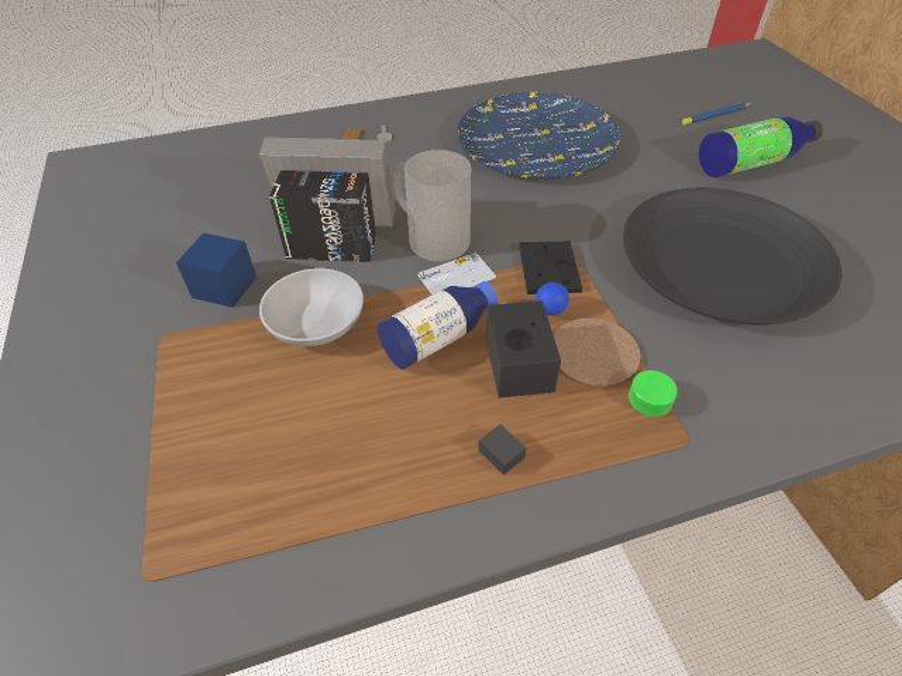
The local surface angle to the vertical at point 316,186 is 90 degrees.
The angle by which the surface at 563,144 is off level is 0 degrees.
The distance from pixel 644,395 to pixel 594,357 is 7.7 cm.
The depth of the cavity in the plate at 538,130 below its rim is 1.9 cm.
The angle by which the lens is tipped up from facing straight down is 42 degrees.
